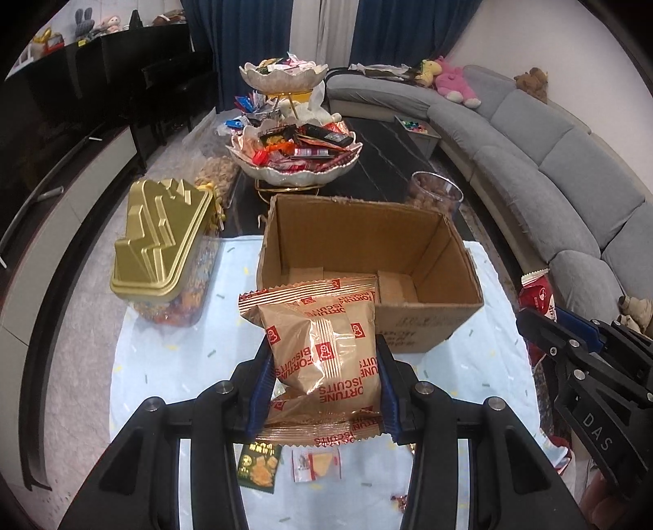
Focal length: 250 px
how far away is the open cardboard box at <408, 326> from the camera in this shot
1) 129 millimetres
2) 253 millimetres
2

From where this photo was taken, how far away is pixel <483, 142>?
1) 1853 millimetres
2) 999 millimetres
2

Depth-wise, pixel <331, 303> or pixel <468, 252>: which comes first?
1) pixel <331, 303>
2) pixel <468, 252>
1

